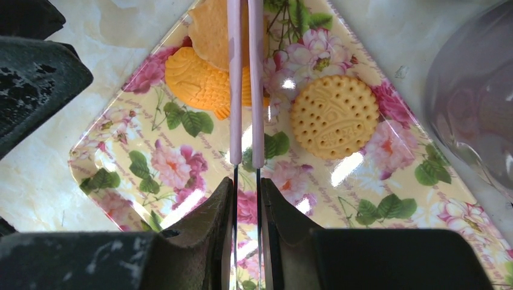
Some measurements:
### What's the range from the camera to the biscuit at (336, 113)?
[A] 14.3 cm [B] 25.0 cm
A

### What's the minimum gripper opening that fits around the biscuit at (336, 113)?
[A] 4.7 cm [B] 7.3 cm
A

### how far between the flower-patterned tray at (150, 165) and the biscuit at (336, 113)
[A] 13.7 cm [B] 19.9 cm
A

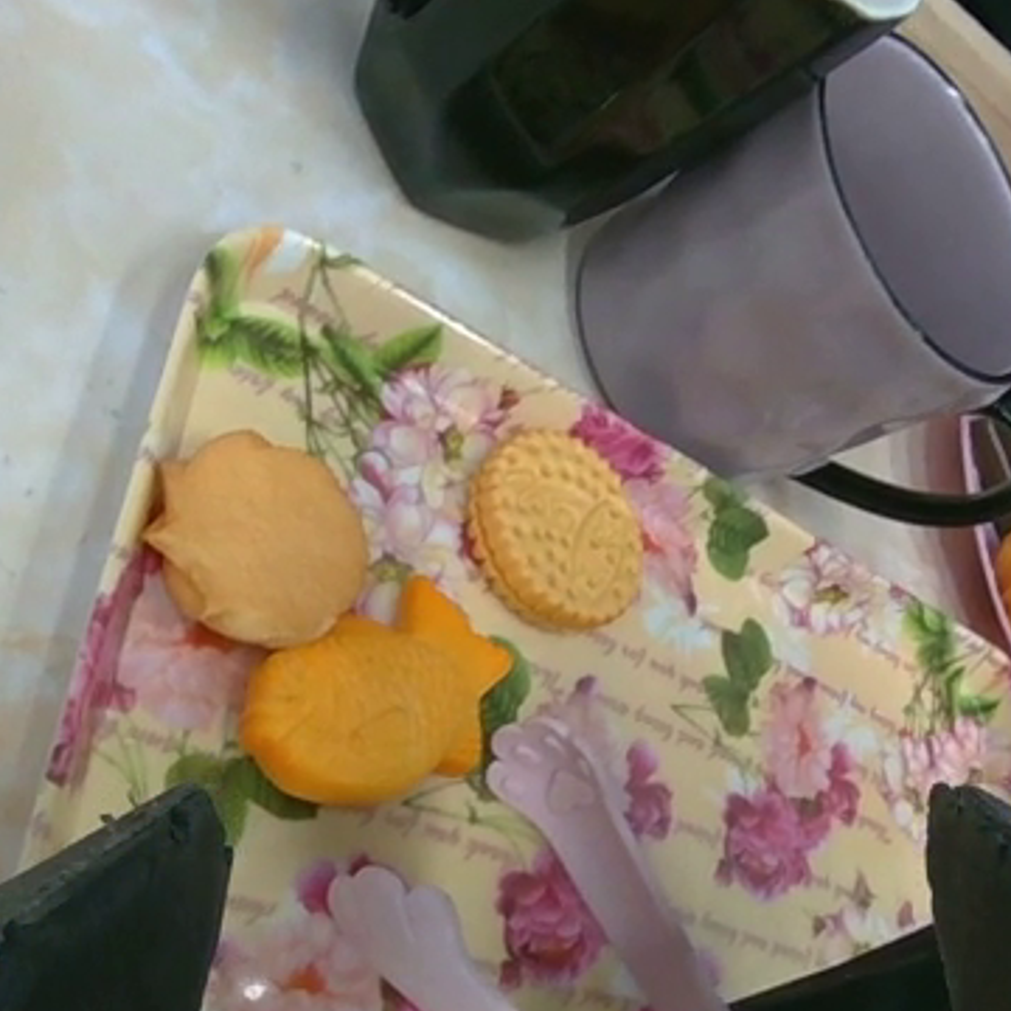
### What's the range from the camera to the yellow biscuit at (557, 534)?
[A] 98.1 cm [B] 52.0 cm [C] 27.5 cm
C

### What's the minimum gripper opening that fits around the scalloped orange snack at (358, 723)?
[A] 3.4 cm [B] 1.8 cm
A

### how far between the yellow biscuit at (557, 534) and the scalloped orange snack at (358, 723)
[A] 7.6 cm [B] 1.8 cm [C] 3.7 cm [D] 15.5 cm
A

